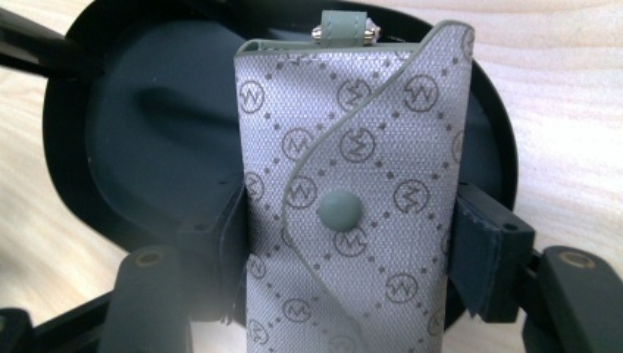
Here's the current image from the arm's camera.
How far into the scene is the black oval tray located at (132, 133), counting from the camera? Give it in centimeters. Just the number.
22.7

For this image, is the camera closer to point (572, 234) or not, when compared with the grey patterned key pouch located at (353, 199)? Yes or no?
No.

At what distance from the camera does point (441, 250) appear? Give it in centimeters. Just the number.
8.1

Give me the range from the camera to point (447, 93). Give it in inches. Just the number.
2.8

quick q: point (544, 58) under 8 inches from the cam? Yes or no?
Yes.

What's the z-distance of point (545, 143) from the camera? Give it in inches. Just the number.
5.0

